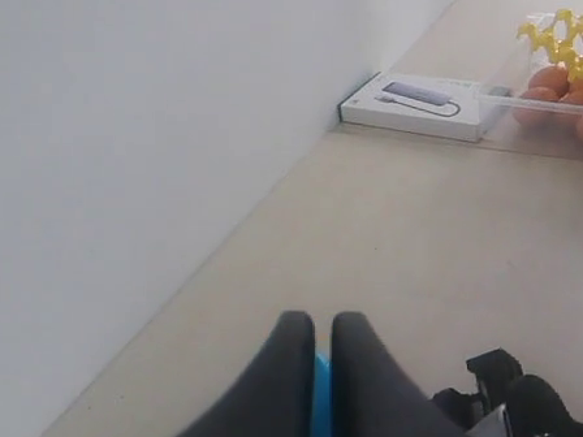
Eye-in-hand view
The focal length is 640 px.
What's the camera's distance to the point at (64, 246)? 49.9 centimeters
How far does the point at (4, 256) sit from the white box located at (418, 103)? 52.5 centimeters
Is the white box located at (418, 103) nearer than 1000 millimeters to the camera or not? yes
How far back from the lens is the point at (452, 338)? 50.7 centimeters
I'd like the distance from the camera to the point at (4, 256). 45.6 centimeters
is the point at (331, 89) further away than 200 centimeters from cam no
